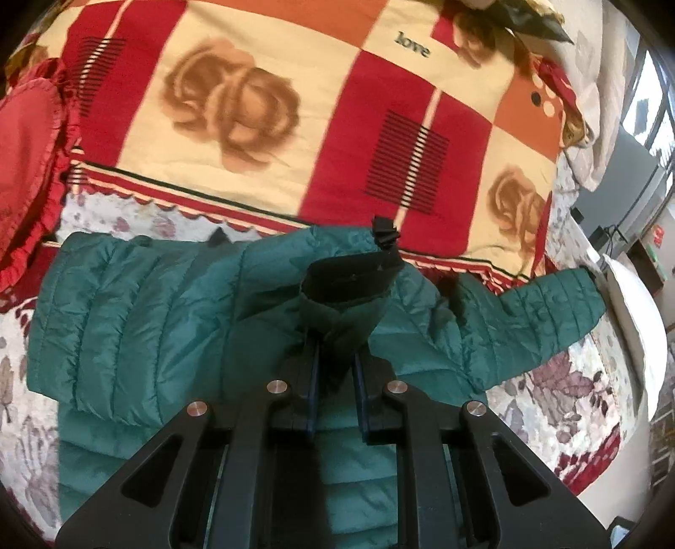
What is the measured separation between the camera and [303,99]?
0.910 ft

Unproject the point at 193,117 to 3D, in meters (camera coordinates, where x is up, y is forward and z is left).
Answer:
(0.204, 0.252, 0.180)

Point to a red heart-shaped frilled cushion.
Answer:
[25, 161]

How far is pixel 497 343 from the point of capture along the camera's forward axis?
0.877 ft

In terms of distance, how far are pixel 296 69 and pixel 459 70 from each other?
0.26m

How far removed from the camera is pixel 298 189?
317 millimetres

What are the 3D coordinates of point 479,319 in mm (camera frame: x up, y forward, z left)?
(-53, 285, -181)

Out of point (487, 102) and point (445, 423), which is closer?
point (445, 423)

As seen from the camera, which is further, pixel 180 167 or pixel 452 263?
pixel 452 263

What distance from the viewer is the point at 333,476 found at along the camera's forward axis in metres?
0.16

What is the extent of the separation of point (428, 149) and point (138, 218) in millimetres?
431

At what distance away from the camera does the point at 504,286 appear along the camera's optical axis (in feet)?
1.39

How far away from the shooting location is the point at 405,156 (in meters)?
0.34

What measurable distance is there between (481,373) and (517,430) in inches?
5.11

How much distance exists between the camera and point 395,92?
295 mm

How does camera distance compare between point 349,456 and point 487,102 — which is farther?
point 487,102

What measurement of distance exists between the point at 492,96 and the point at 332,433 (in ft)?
1.76

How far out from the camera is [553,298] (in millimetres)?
348
